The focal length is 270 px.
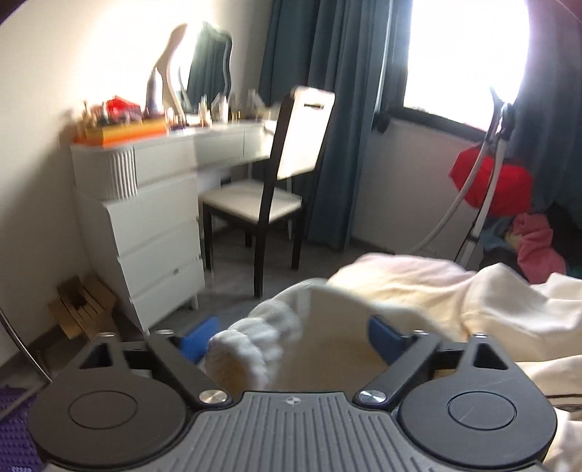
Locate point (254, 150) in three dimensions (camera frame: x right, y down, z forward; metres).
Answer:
(-0.171, -0.462, 1.152)

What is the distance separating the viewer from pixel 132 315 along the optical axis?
903mm

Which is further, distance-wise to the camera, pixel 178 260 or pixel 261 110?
pixel 261 110

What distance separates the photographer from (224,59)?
122.1cm

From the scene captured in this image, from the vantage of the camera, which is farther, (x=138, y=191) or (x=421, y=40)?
(x=421, y=40)

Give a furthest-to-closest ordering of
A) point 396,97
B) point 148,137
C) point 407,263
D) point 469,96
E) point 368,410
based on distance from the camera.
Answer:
point 396,97 → point 469,96 → point 148,137 → point 407,263 → point 368,410

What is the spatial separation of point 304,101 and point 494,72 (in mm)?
1138

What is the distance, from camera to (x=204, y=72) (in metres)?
1.196

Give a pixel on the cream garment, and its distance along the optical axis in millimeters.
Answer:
(418, 290), 365 millimeters

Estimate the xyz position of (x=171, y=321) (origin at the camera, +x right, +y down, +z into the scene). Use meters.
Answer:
(-0.547, 0.304, 1.130)

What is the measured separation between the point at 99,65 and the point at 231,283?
49.56 inches

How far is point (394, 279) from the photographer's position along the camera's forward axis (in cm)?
39.8

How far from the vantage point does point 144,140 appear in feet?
2.219

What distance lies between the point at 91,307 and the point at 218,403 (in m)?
1.100

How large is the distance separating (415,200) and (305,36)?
49.78 inches

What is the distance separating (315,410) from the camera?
57mm

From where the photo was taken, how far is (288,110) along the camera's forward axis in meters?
0.890

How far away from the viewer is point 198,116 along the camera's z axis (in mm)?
1136
